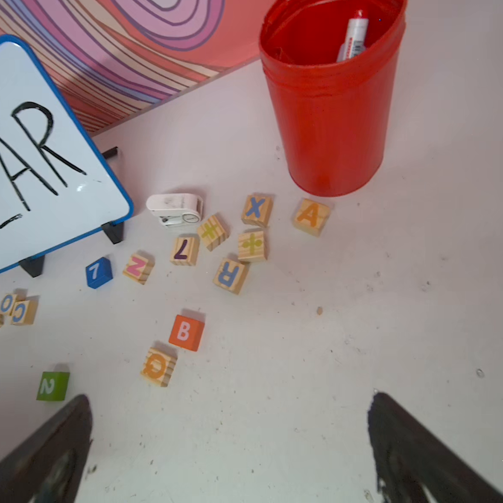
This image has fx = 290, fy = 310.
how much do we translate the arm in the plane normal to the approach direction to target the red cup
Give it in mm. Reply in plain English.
Adjust 73 millimeters to the right and 83 millimeters up.

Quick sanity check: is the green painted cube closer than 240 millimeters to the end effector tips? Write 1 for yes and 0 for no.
0

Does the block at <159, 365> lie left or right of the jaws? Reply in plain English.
My answer: left.

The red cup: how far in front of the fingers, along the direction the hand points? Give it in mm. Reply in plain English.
I'd say 183 millimeters.

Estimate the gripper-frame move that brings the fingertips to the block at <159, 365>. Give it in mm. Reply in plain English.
In the gripper's frame, the offset from the fingertips to the block at <159, 365> is 81 millimeters to the left, 158 millimeters down and 161 millimeters forward.

